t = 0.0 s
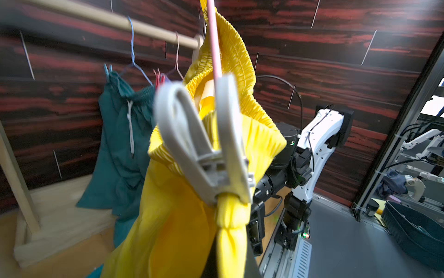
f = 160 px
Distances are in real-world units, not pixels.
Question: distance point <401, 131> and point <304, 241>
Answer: ~0.545 metres

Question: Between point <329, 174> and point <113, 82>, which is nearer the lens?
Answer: Point <113, 82>

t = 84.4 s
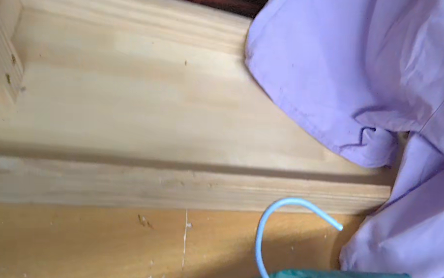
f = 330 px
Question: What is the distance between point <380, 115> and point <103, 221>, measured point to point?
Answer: ~0.330 metres

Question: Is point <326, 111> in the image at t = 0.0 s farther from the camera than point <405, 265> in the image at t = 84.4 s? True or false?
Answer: True

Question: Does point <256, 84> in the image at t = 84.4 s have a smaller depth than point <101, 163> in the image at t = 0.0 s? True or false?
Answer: True

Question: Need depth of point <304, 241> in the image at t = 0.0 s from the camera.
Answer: ~0.563 metres

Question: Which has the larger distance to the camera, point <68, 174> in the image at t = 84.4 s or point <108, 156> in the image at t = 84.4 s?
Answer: Point <108, 156> in the image at t = 84.4 s

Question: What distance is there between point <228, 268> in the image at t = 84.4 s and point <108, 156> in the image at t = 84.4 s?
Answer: ~0.163 metres

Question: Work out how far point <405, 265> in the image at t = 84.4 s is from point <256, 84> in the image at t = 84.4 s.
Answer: ~0.295 metres

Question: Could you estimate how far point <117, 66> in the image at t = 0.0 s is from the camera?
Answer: ~0.613 metres

